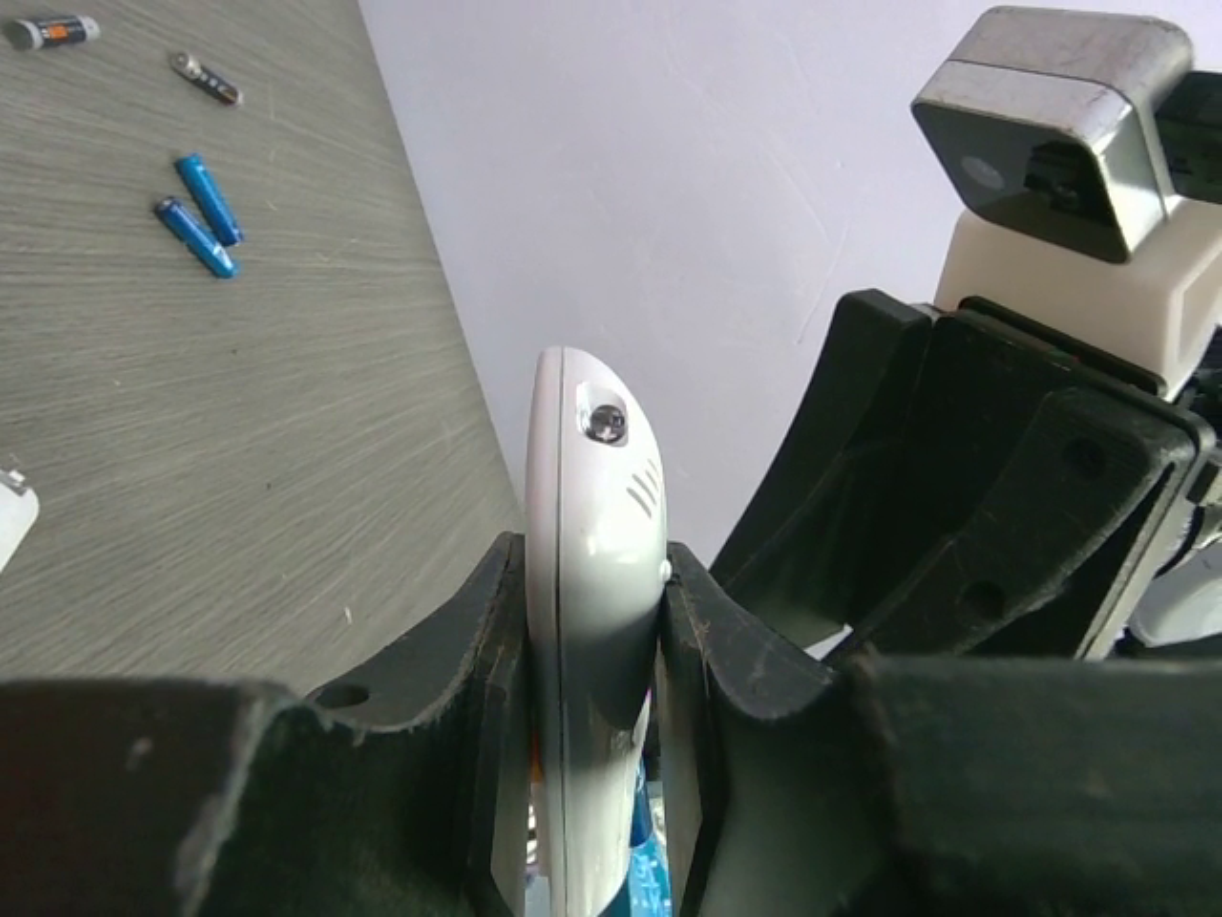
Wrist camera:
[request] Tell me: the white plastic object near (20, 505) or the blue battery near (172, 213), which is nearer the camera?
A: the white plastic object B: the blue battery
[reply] A: the white plastic object
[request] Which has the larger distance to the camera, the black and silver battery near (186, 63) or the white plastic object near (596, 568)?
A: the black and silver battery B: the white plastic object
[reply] A: the black and silver battery
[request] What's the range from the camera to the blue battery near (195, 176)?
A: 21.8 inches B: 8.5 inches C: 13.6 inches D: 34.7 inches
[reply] C: 13.6 inches
